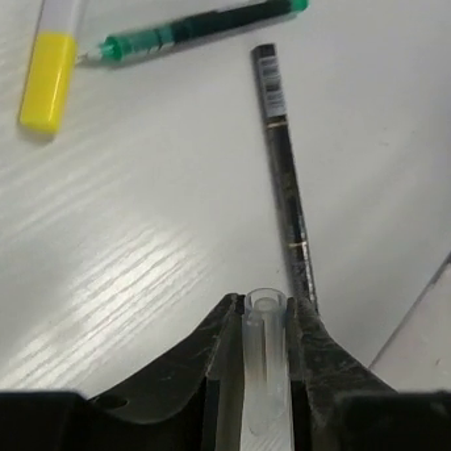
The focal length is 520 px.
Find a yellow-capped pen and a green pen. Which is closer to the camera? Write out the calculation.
Yellow-capped pen: at (53, 54), depth ~ 16.4 cm
Green pen: at (138, 44), depth ~ 18.5 cm
Compare the depths: 16.4 < 18.5
Closer to the camera: yellow-capped pen
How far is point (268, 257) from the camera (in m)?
0.244
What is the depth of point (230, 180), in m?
0.226
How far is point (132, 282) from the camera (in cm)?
19.3
